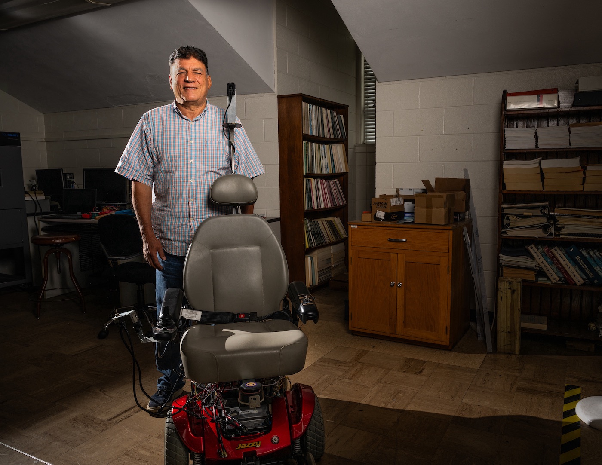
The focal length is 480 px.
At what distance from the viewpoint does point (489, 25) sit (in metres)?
2.87

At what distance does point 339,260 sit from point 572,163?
2437 mm

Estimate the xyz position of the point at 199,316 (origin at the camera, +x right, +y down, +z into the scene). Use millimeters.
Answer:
(-401, 332, 1913)

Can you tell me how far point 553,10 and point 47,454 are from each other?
10.9ft

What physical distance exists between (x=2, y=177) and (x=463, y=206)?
12.3 ft

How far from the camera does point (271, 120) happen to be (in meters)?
4.19

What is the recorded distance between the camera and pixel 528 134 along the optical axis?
118 inches

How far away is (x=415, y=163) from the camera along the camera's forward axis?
141 inches

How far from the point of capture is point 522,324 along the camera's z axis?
10.2 feet

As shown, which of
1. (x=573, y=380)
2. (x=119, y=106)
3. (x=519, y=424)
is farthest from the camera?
(x=119, y=106)

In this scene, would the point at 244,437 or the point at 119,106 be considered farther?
the point at 119,106

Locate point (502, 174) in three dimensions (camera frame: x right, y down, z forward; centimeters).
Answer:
(128, -37, 306)

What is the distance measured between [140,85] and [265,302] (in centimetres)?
333

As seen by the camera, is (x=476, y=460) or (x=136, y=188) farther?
(x=136, y=188)

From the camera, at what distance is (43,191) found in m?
5.04

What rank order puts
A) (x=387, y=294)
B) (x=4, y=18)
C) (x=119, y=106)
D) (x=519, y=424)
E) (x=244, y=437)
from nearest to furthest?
1. (x=244, y=437)
2. (x=519, y=424)
3. (x=387, y=294)
4. (x=4, y=18)
5. (x=119, y=106)

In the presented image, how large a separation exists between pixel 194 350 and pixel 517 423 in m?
1.46

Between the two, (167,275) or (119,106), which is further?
(119,106)

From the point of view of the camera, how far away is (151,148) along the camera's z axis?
7.13 ft

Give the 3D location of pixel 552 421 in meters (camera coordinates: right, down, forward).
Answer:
(1.10, 0.83, 2.11)

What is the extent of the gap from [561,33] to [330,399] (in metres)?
2.46

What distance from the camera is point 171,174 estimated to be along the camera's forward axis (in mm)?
2156

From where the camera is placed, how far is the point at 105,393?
2.47 metres
